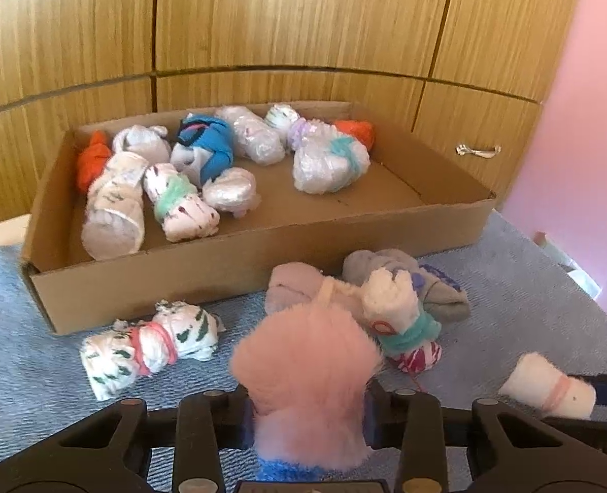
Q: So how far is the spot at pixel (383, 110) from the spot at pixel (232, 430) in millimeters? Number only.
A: 455
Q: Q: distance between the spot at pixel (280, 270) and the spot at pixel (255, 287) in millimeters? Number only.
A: 23
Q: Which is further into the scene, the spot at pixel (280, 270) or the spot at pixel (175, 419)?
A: spot at pixel (280, 270)
